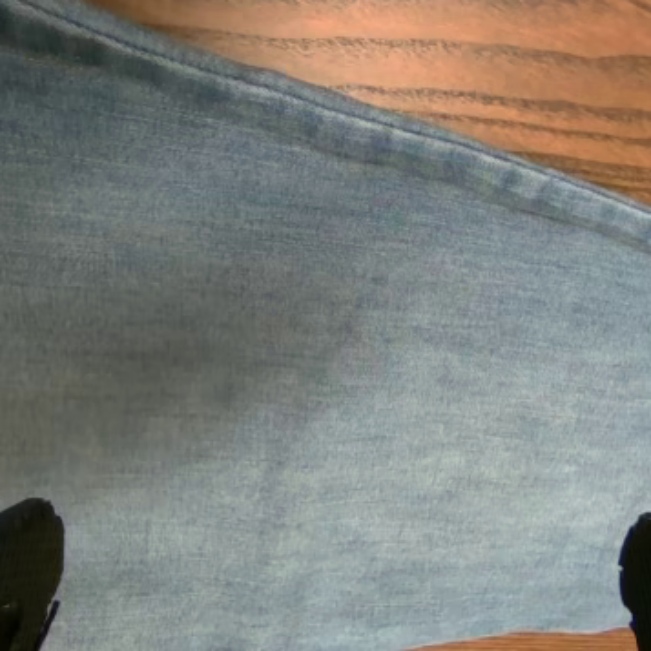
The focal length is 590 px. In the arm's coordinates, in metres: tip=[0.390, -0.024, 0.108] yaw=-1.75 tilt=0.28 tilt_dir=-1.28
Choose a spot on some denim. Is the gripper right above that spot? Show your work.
Denim: at (172, 296)
Where the gripper would land: (258, 315)
Error right in the image: about -0.027 m
Error up in the image: about 0.008 m
Image right, in the arm's axes = (cos(yaw), sin(yaw)) = (cos(-1.75), sin(-1.75)) = (-0.178, -0.984)
Image up, in the arm's axes = (-sin(yaw), cos(yaw)) = (0.984, -0.178)
Move = error right * image right + error up * image up = -0.027 * (-0.178, -0.984) + 0.008 * (0.984, -0.178) = (0.013, 0.025) m
Goal = tip + move = (0.390, -0.024) + (0.013, 0.025) = (0.403, 0.001) m
Distance to move = sqrt(0.013^2 + 0.025^2) = 0.028 m
Lined up (within 0.02 m)? 0.028 >= 0.02, so no
